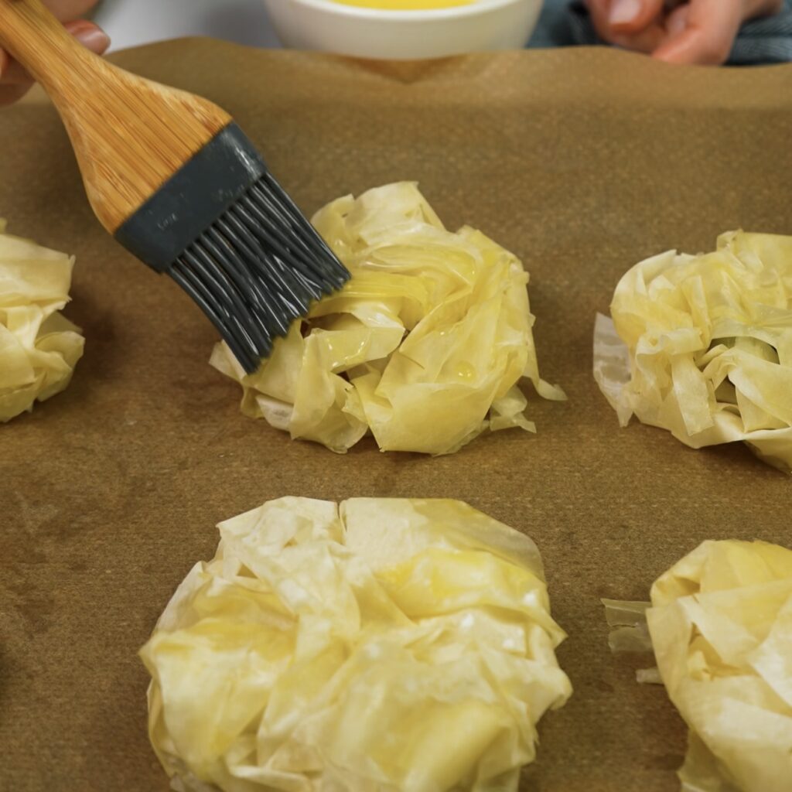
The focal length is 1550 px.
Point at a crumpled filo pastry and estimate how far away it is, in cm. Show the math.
Location: (403, 336)
Edges: (246, 413), (527, 274)
Span in pixels = √((527 - 246)² + (413 - 274)²) = 313 px
True span ≈ 8.6 cm
Depth = focal length × true span / span in pixels = 1550 × 8.6 / 313 = 42.6 cm
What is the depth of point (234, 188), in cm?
41.5
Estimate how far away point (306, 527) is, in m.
0.365
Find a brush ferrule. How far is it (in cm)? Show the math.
Location: (192, 199)
Edges: (134, 254), (250, 142)
Span in pixels = √((250 - 134)² + (254 - 142)²) = 161 px
True span ≈ 4.3 cm
Depth = focal length × true span / span in pixels = 1550 × 4.3 / 161 = 41.4 cm
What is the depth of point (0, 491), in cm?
41.5
